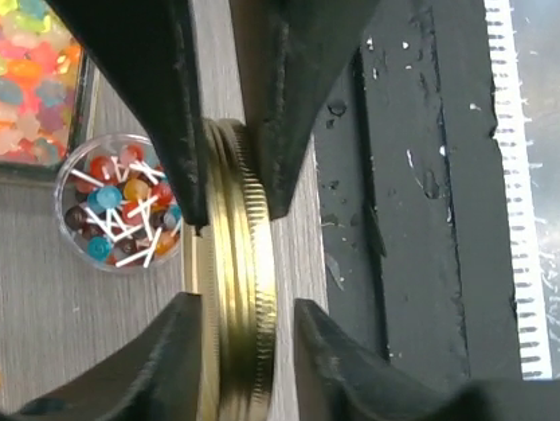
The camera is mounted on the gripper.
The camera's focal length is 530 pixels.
### depth of the surface at (x=187, y=182)
(Unit: metres) Round it. Digits only.
0.10

### how far is the surface at (x=126, y=236) from the candies at (x=116, y=209) in real life
(Unit: metres) Round it. Digits only.
0.02

### What's the depth of the candies at (x=116, y=209) in this frame, in metres? Round it. Digits only.
0.32

### is the surface at (x=482, y=296) nearer to camera compared to the surface at (x=126, y=236)
(Y/N)
N.

### Compute the norm of the vector from the surface at (x=482, y=296) to the surface at (x=527, y=366). (Unit: metres) Round it. Digits only.
0.06

### how much behind the surface at (x=165, y=394) is the surface at (x=100, y=340)
(Unit: metres) Round it. Digits only.
0.27

### Under 0.6 metres from the camera, the surface at (x=527, y=366)? (Y/N)
Y.

